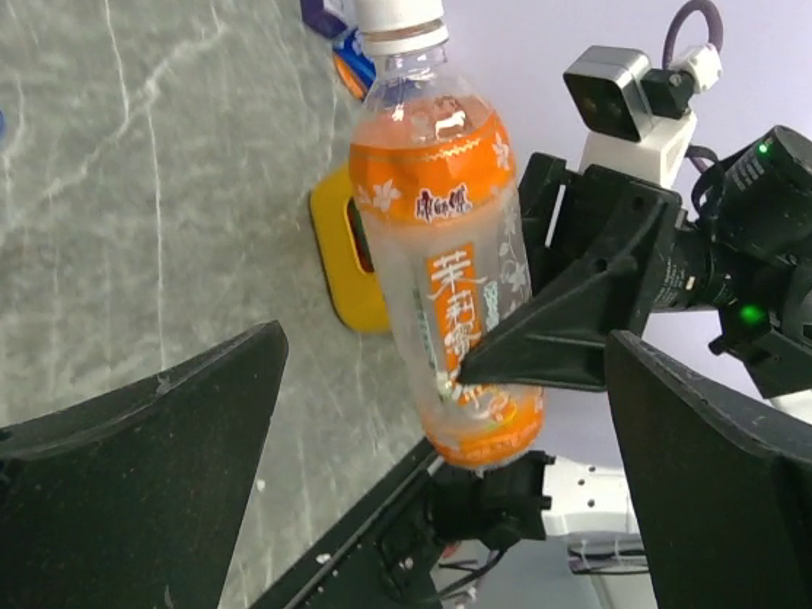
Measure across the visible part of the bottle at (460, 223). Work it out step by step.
True size ≈ 6.2 cm
Opposite edges: (367, 239), (519, 214)
Size in pixels = sqrt((519 - 367)^2 + (239 - 214)^2) = 154 px
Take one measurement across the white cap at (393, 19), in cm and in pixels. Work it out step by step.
True size ≈ 2.9 cm
Opposite edges: (359, 26), (442, 10)
Size in pixels = sqrt((442 - 359)^2 + (26 - 10)^2) = 85 px
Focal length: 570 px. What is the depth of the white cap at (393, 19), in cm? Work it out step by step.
Depth = focal length * true size / size in pixels = 570 * 2.9 / 85 = 19.4 cm
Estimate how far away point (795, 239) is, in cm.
30.0
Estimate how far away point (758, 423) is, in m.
0.084
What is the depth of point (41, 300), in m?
0.380
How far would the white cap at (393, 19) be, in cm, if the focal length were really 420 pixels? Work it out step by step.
Depth = focal length * true size / size in pixels = 420 * 2.9 / 85 = 14.3 cm
